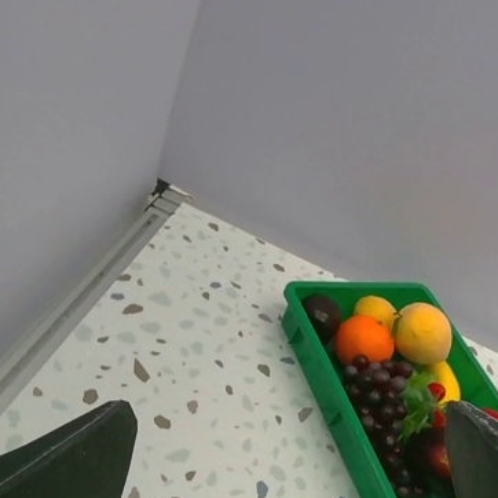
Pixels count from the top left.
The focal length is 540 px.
1. the depth at the tray?
58.7 cm
2. I'd like the distance from the camera to the fruit.
65.9 cm
3. Determine the physical width of the fruit.
7.2 cm
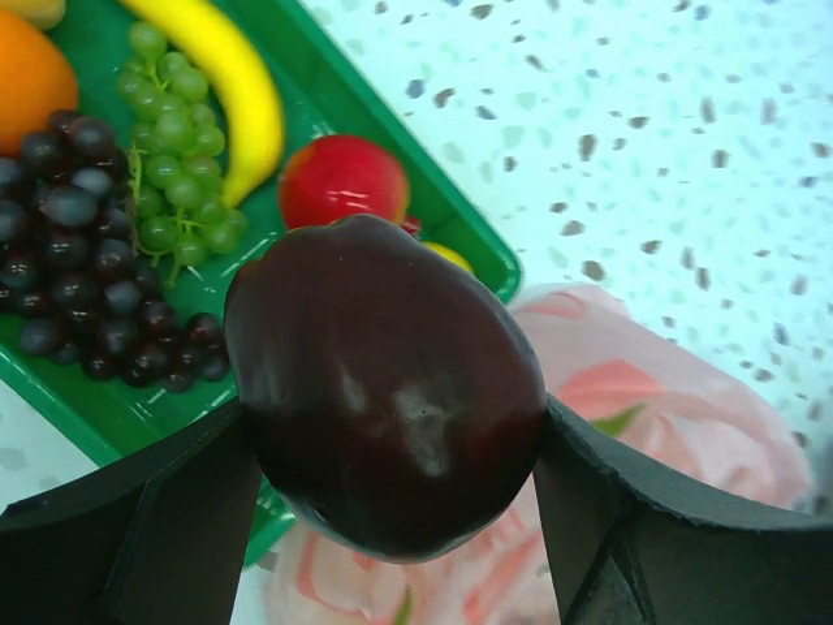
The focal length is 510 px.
4. the depth at the big dark red fruit?
10.0 cm
5. I'd like the distance from the camera to the green tray.
26.7 cm
6. Determine the physical width of the big dark red fruit.
6.8 cm
